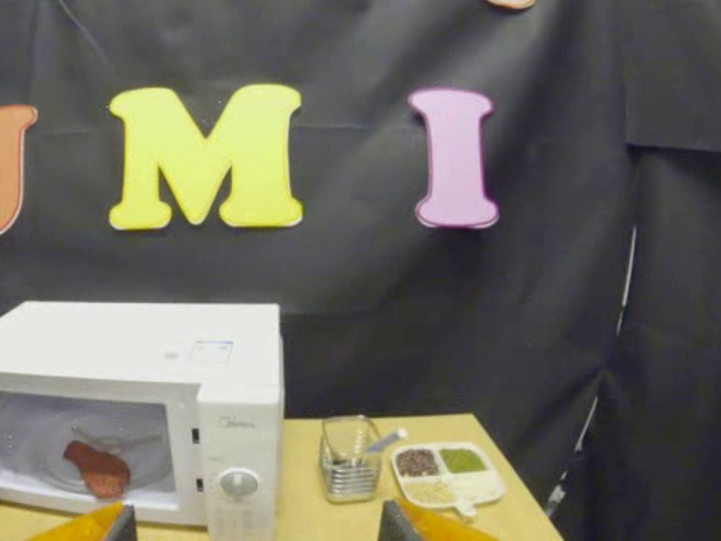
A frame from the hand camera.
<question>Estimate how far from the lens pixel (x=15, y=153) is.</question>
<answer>Its depth is about 0.738 metres.</answer>
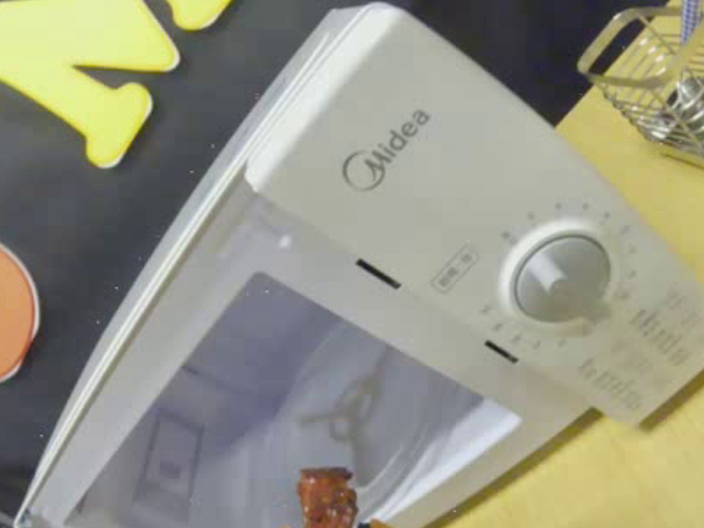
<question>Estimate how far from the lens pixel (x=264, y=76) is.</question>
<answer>Its depth is about 0.625 metres.</answer>
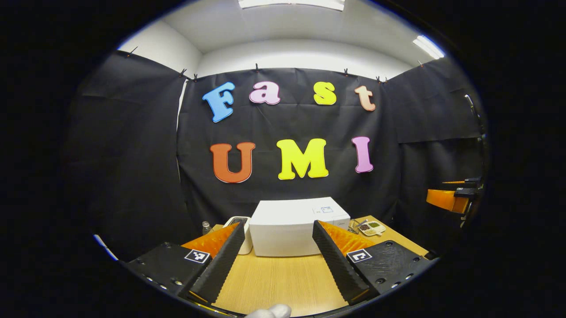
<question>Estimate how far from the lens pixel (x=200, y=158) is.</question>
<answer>Its depth is about 0.832 metres.</answer>
